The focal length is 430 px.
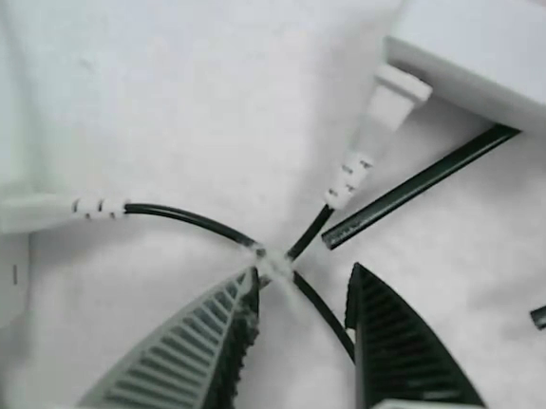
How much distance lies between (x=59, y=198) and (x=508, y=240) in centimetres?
14.4

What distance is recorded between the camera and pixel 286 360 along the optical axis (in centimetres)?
14.8

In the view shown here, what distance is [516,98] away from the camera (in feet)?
0.344

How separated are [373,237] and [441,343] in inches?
1.84

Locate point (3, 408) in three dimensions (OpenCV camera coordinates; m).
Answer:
(-0.104, 0.078, 0.167)

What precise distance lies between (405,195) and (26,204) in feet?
0.390

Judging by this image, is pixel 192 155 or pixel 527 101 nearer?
pixel 527 101

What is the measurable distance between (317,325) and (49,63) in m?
0.130

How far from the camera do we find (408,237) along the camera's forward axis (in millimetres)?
139

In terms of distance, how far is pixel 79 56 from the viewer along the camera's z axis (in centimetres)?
15.1

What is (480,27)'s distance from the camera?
0.101m

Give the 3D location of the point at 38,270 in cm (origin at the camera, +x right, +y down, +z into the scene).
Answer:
(-8.5, 2.4, 15.8)

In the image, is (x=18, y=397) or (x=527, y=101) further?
(x=18, y=397)

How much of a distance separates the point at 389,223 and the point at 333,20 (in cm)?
6.8

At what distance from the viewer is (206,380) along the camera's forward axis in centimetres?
8.9

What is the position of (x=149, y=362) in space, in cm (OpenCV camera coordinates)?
(-2.7, 3.4, 9.4)

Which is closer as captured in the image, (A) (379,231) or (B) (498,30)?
(B) (498,30)

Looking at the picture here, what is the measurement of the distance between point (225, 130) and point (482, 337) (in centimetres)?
10.9

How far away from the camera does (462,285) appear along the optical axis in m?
0.139

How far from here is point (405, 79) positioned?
11.0 cm

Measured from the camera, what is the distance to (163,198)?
151mm
